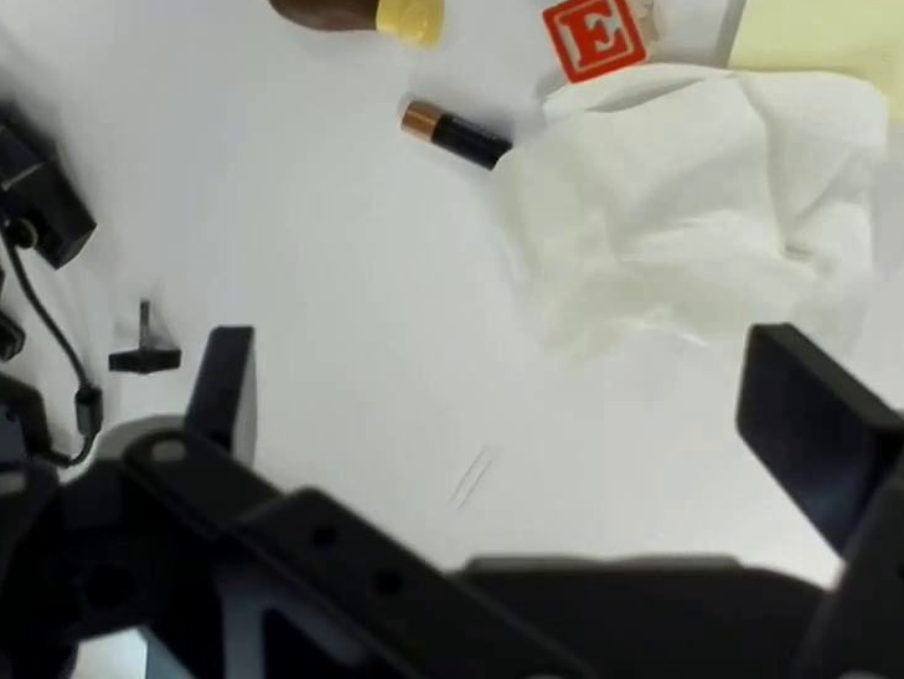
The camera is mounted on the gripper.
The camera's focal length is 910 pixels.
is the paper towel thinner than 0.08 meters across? nope
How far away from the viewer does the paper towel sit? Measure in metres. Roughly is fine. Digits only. 0.35
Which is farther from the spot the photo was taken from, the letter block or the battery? battery
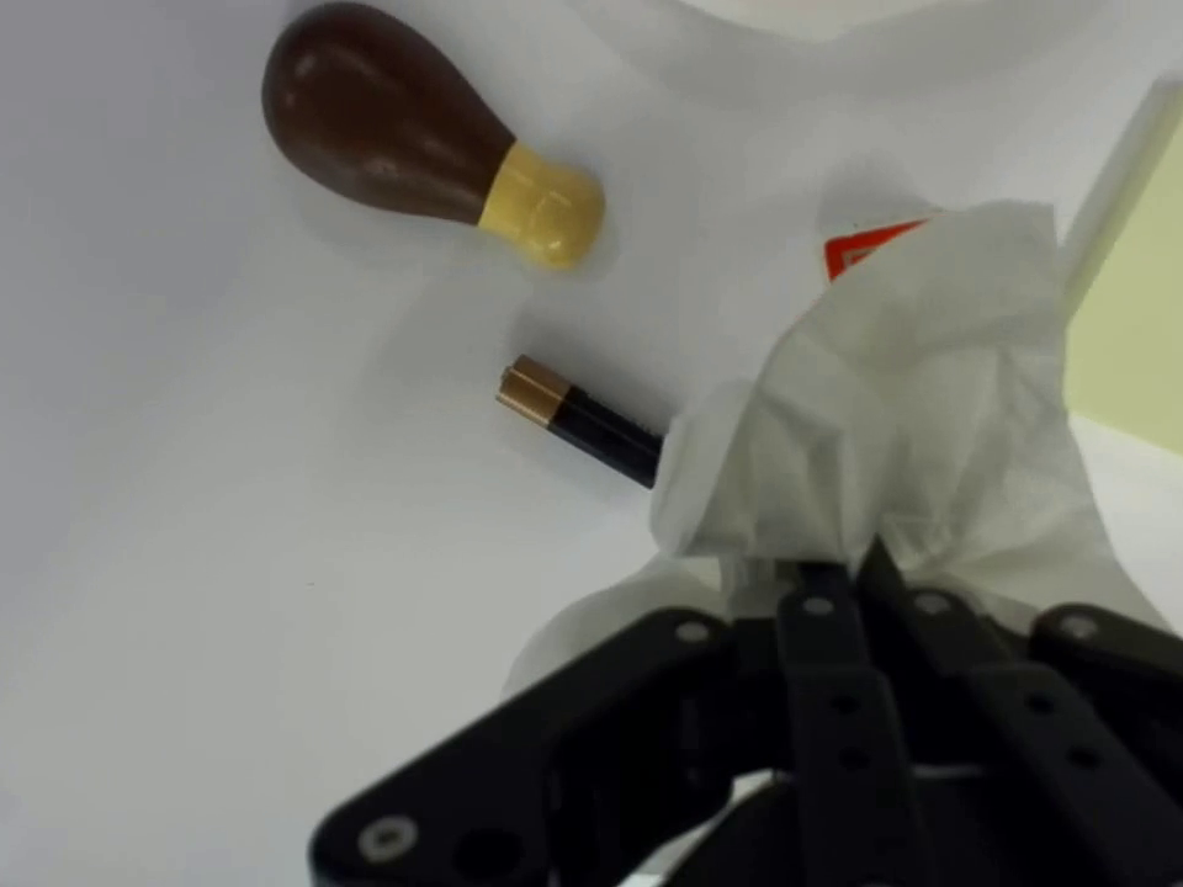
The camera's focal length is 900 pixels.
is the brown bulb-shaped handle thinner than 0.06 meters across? yep
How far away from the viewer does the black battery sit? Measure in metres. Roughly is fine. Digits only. 0.23
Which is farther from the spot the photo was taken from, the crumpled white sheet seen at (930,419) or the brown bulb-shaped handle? brown bulb-shaped handle
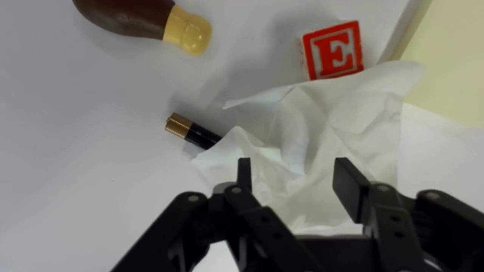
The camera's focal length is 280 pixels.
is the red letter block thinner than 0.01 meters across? nope
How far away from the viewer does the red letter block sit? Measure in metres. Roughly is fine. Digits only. 0.15
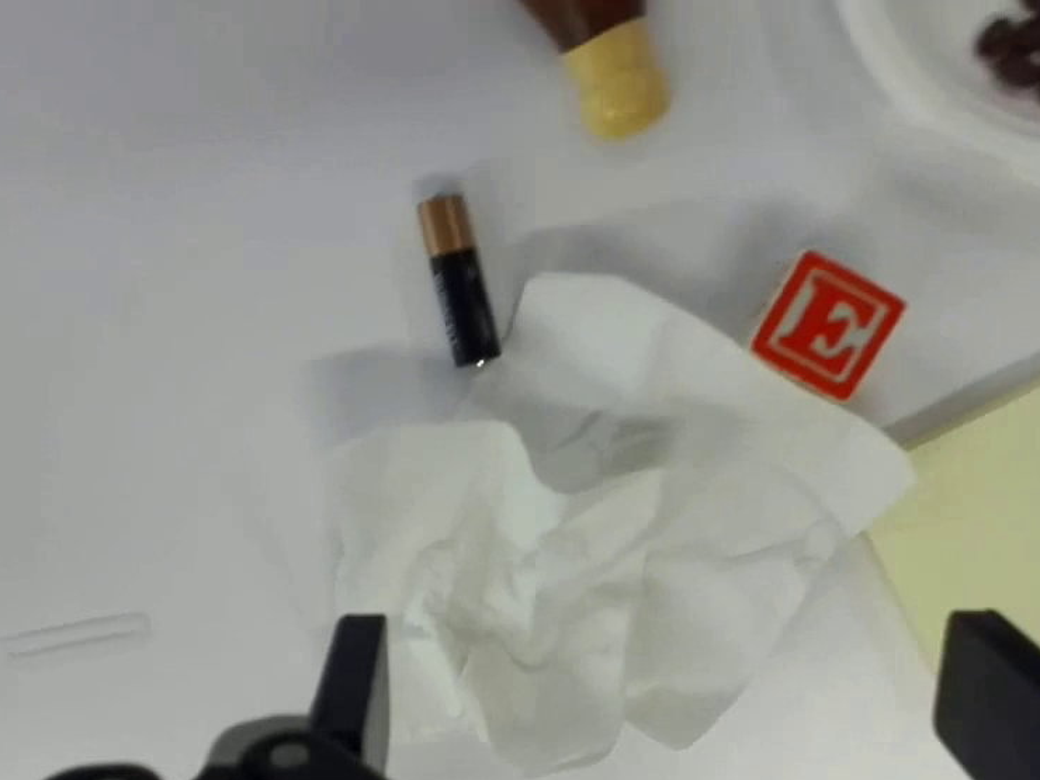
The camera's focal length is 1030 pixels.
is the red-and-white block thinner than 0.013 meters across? nope
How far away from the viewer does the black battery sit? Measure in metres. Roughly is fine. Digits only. 0.30
